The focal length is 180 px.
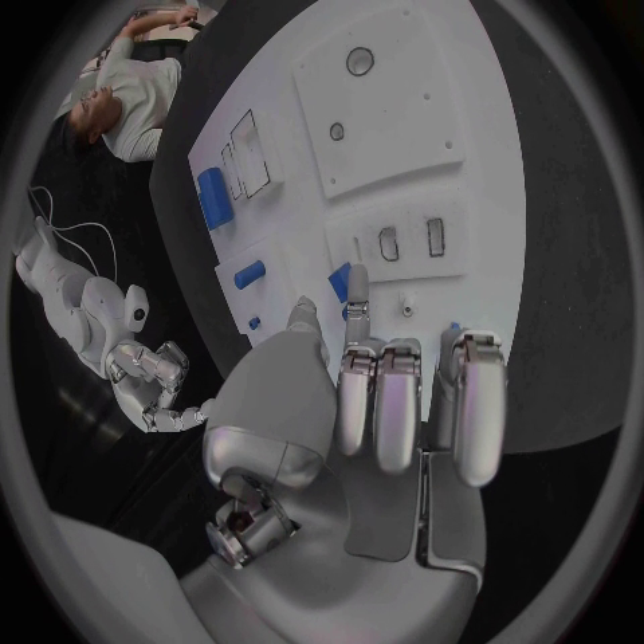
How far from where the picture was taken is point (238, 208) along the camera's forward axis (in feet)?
0.654

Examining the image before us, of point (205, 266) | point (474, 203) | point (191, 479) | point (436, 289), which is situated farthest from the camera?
point (191, 479)

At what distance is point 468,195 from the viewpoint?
0.315ft

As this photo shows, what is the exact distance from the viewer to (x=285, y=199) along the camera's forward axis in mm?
167

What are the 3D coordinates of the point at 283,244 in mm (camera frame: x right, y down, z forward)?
(-46, -68, 191)

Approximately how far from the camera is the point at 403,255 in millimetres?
133

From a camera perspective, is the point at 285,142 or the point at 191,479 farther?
the point at 191,479

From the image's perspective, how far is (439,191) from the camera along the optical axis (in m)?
0.103

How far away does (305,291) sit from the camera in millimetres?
202

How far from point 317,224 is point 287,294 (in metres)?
0.072

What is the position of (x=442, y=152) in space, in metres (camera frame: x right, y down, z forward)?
(0.079, -0.093, 0.089)

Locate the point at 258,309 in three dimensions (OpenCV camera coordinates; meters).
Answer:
(-0.091, -0.014, 0.236)

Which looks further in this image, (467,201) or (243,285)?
(243,285)

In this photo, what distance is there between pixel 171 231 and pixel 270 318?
14.10 inches

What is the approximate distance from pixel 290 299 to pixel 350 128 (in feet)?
0.495

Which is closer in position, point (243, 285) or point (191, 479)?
point (243, 285)

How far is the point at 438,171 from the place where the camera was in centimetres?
10.0

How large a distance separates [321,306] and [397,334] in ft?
0.278

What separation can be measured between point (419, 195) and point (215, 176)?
0.223m

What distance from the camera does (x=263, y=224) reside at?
19.1 centimetres

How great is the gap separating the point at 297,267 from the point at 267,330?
92 millimetres

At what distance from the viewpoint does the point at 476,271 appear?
113 mm

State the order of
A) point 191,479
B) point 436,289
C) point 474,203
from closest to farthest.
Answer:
point 474,203
point 436,289
point 191,479
